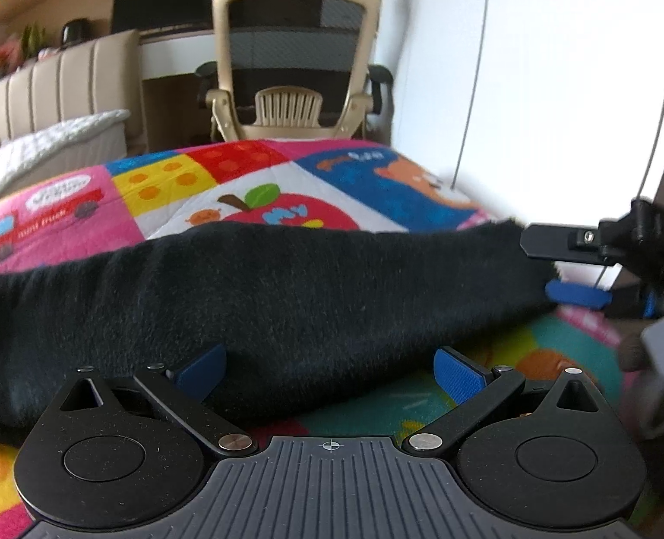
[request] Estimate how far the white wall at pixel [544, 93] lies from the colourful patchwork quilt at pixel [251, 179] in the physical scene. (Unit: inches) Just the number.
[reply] 15.2
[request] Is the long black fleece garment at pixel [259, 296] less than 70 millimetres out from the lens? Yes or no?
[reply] No.
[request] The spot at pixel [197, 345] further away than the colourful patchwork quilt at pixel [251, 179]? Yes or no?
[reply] No.
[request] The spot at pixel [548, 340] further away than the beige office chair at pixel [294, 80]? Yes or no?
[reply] No.
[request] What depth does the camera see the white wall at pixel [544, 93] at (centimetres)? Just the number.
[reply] 31.1
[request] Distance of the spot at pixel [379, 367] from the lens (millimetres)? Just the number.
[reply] 147
